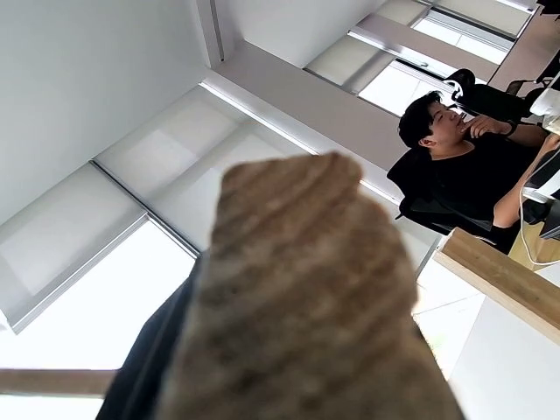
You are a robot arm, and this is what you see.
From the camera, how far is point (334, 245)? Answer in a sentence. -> From where the picture was taken, point (334, 245) is about 7.3 cm away.
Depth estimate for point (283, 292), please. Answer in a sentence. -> Point (283, 292) appears at a camera distance of 6.6 cm.
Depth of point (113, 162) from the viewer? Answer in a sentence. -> Point (113, 162) appears at a camera distance of 201.8 cm.
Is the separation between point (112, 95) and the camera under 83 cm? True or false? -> false
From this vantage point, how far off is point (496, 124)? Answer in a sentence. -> Along the camera's viewing axis, point (496, 124) is 108.3 cm out.
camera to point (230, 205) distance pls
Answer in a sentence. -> The z-distance from the camera to point (230, 205) is 8.0 cm.
